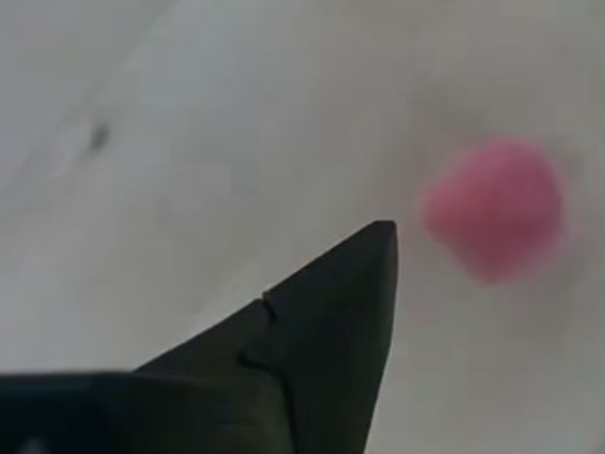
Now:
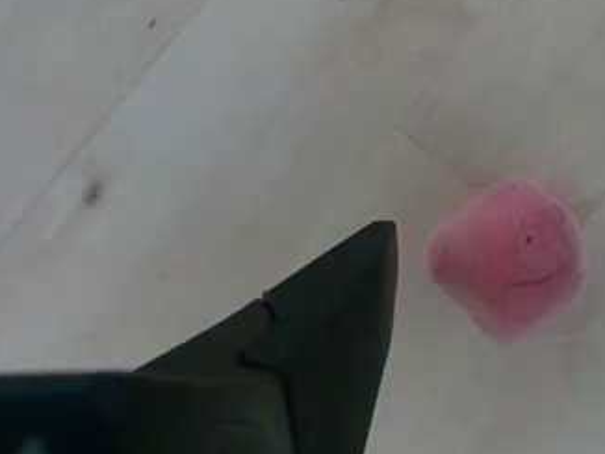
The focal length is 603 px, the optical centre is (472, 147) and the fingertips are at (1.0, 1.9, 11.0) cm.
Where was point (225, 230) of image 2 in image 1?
[225, 181]
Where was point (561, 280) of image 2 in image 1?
[548, 229]
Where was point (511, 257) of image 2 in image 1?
[501, 210]
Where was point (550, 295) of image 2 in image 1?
[537, 242]
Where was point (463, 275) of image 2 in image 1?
[455, 225]
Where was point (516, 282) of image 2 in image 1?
[505, 231]
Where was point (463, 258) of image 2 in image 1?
[455, 211]
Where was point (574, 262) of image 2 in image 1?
[560, 210]
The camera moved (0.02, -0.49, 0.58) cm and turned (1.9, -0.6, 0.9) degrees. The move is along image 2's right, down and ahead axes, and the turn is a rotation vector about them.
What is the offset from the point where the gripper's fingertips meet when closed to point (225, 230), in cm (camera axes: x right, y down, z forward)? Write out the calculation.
In image 1: (225, 181)
Lens distortion: small
With the camera's turn undone = (225, 181) rotated by (-1.9, 0.6, -0.9) degrees = (232, 205)
Disparity in y = 205 - 230 = -25 px
Pixels from centre = 205 - 147 = 58 px
Depth = (focal length * move down - pixels from centre * move ahead) / disparity = (603 * (-0.49) - 58 * 0.58) / (-25) = (-295.47 - 33.64) / (-25) = -329.11 / (-25) = 13.2 cm
Right of the camera = (x - centre x) * depth / focal length = (225 - 472) * 13.2 / 603 = -5.4 cm
Down from the camera = (y - centre y) * depth / focal length = (230 - 147) * 13.2 / 603 = 1.8 cm
From the fingertips = (right, down, depth) - fingertips = (-5.4, 1.8, 13.2) - (1.0, 1.9, 11.0) = (-6.4, -0.1, 2.2) cm
Would closing now pinch that exact spot? no
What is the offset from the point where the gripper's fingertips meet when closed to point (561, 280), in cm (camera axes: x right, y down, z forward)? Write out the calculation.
In image 1: (548, 229)
Lens distortion: small
With the camera's turn undone = (548, 229) rotated by (-1.9, 0.6, -0.9) degrees = (556, 248)
Disparity in y = 248 - 280 = -32 px
Pixels from centre = 248 - 147 = 101 px
Depth = (focal length * move down - pixels from centre * move ahead) / disparity = (603 * (-0.49) - 101 * 0.58) / (-32) = (-295.47 - 58.58) / (-32) = -354.05 / (-32) = 11.1 cm
Right of the camera = (x - centre x) * depth / focal length = (561 - 472) * 11.1 / 603 = 1.6 cm
Down from the camera = (y - centre y) * depth / focal length = (280 - 147) * 11.1 / 603 = 2.4 cm
From the fingertips = (right, down, depth) - fingertips = (1.6, 2.4, 11.1) - (1.0, 1.9, 11.0) = (0.6, 0.5, 0.1) cm
Would closing now pinch that exact spot? yes
